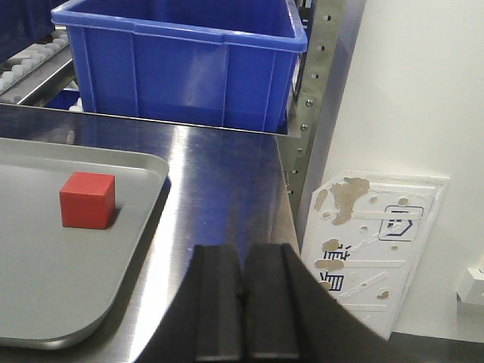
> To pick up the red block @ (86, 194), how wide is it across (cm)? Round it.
approx. 4 cm
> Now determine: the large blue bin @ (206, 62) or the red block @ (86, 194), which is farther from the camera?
the large blue bin
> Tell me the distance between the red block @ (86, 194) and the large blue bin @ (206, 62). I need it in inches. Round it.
approx. 12 in
